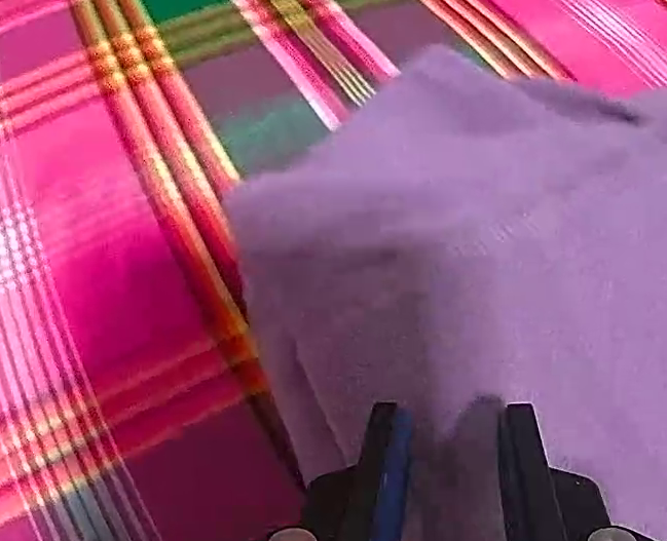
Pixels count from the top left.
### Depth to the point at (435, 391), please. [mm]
Close to 133mm.

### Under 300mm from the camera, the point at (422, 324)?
yes

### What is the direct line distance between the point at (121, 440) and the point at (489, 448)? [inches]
Looks like 3.9in.

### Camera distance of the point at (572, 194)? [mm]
Around 159mm.

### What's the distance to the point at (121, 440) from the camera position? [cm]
Looks like 16.2cm.

